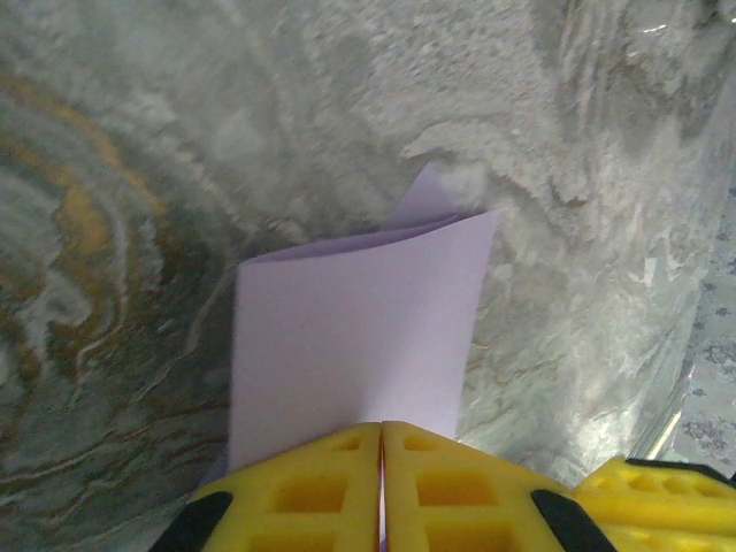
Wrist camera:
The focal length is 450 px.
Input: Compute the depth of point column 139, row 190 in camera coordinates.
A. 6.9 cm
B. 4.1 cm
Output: A.
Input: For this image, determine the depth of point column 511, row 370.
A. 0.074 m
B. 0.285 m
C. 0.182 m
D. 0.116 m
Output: C.
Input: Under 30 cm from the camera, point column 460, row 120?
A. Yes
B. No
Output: A.
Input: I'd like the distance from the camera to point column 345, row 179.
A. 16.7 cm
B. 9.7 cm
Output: B.
